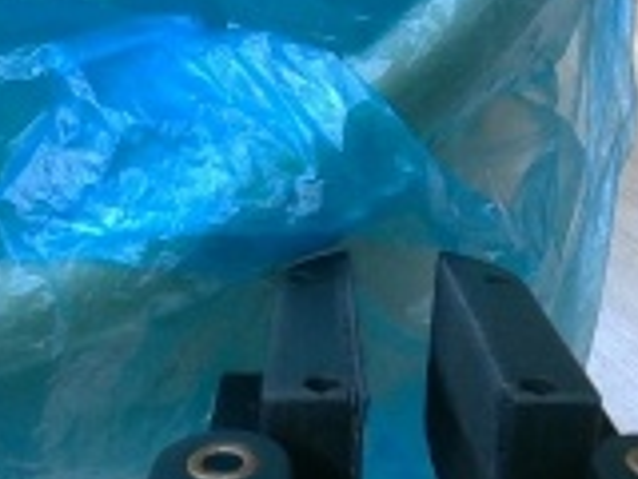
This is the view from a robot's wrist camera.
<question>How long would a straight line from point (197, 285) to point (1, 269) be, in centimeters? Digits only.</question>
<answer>2.2</answer>
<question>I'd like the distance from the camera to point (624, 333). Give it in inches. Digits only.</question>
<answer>11.4</answer>
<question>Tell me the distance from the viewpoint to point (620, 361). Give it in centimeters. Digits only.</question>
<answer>28.3</answer>
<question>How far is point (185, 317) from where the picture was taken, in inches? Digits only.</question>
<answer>4.2</answer>
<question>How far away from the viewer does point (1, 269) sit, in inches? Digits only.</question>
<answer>3.8</answer>
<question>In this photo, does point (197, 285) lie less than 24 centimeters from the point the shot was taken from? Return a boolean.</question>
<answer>true</answer>
